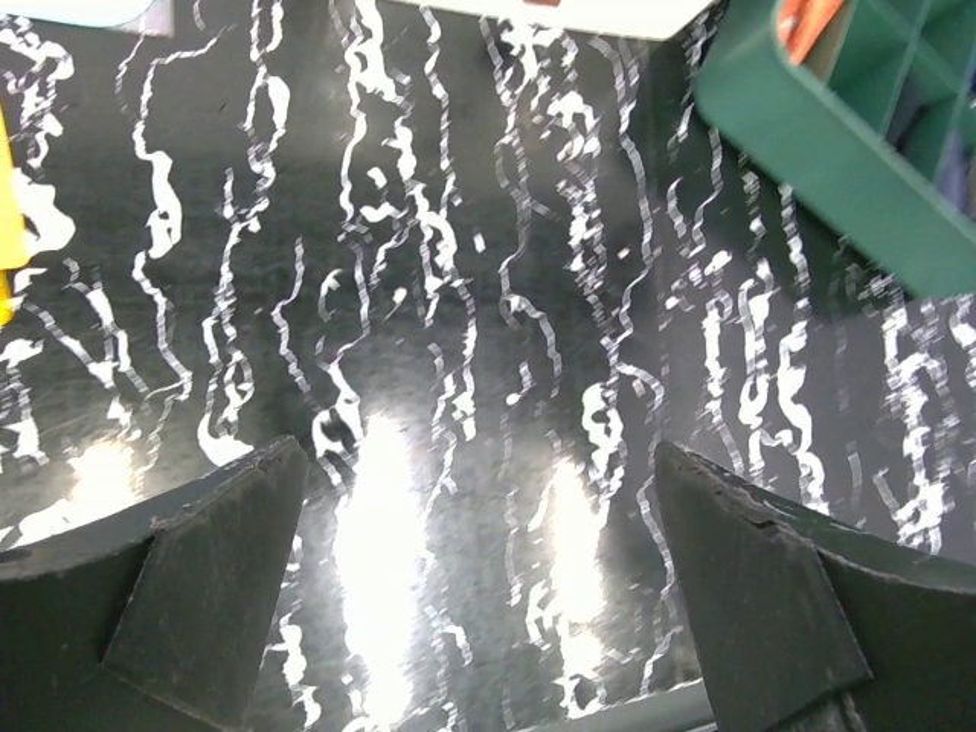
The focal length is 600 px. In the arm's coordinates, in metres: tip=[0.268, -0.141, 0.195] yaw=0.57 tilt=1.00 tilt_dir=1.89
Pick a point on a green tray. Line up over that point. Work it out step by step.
Green tray: pixel (812, 122)
Going straight down, the gripper lands at: (356, 433)
Offset right in the picture ≈ 0.270 m
Offset up in the picture ≈ 0.202 m
Picture right, in the arm's axes = (cos(yaw), sin(yaw)) = (cos(0.57), sin(0.57)) = (0.842, 0.540)
Picture up, in the arm's axes = (-sin(yaw), cos(yaw)) = (-0.540, 0.842)
Move = offset right × picture right + offset up × picture up = 0.270 × (0.842, 0.540) + 0.202 × (-0.540, 0.842) = (0.118, 0.316) m
Goal = tip + move = (0.268, -0.141) + (0.118, 0.316) = (0.386, 0.175) m
Distance to move = √(0.118² + 0.316²) = 0.337 m
Lined up before the move (within 0.02 m)? 0.337 ≥ 0.02, so no
